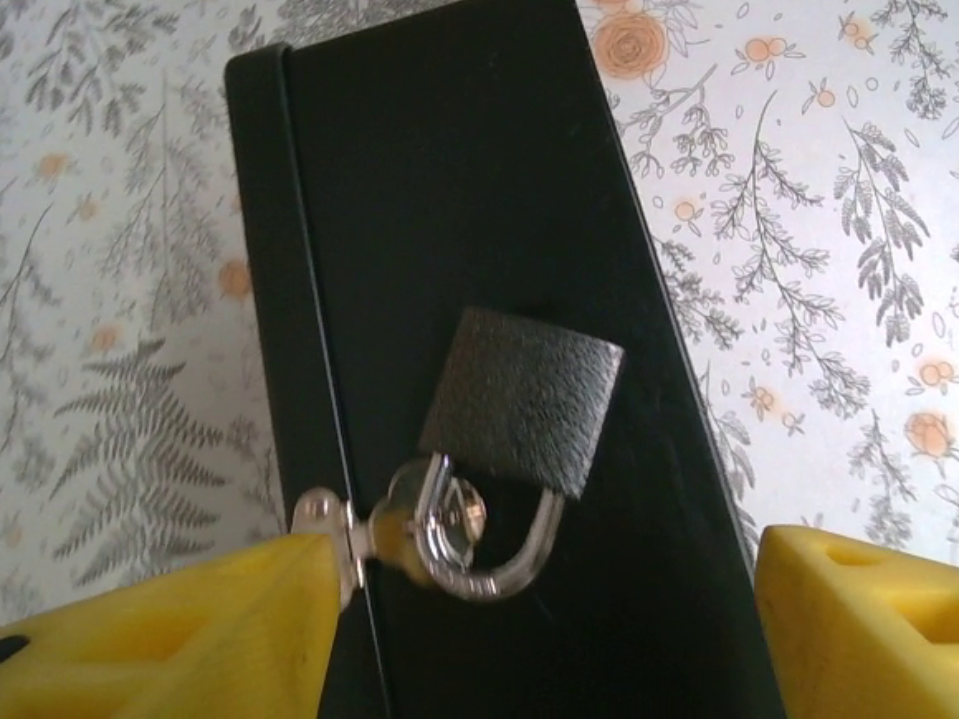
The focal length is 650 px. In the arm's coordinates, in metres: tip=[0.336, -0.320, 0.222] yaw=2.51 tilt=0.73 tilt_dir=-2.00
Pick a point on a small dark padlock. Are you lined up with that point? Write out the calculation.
Small dark padlock: pixel (523, 395)
Where the gripper would land, going straight down: (573, 544)
Gap right in the image ≈ -0.007 m
Gap up in the image ≈ 0.026 m
Image right, in the arm's axes = (cos(yaw), sin(yaw)) = (cos(2.51), sin(2.51)) = (-0.807, 0.590)
Image up, in the arm's axes = (-sin(yaw), cos(yaw)) = (-0.590, -0.807)
Move = gap right × image right + gap up × image up = -0.007 × (-0.807, 0.590) + 0.026 × (-0.590, -0.807) = (-0.010, -0.025) m
Target = tip + move = (0.336, -0.320) + (-0.010, -0.025) = (0.326, -0.345) m
Distance to move = √((-0.010)² + (-0.025)²) = 0.027 m
Lined up (within 0.02 m)? 0.027 ≥ 0.02, so no
